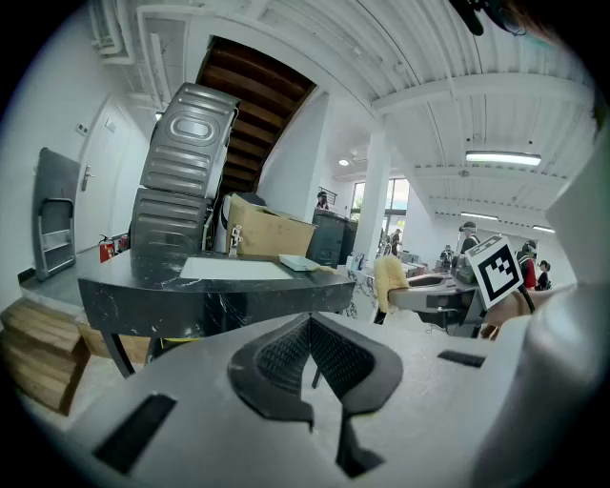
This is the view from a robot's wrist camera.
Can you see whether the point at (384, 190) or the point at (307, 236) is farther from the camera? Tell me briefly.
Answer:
The farther one is the point at (384, 190).
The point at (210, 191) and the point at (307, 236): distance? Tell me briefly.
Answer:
It comes to 2.6 ft.
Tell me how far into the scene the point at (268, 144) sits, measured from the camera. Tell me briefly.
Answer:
Maybe 6.3 ft.
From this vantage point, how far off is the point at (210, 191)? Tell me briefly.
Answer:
The point at (210, 191) sits about 3.0 ft away.
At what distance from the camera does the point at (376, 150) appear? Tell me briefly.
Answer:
The point at (376, 150) sits about 5.5 ft away.
